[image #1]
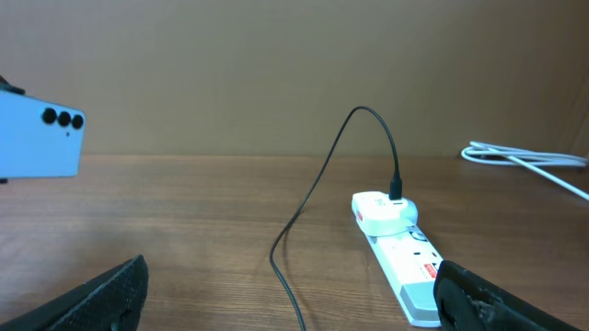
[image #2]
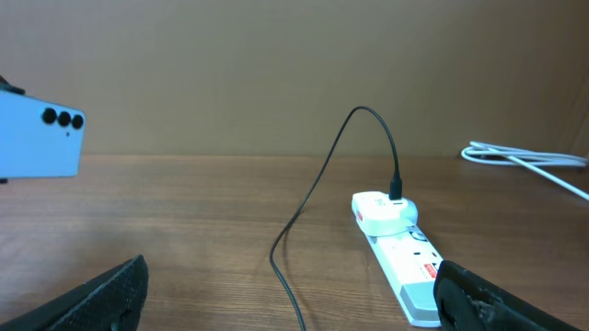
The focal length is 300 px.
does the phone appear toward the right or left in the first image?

Left.

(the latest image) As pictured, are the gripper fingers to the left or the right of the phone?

Right.

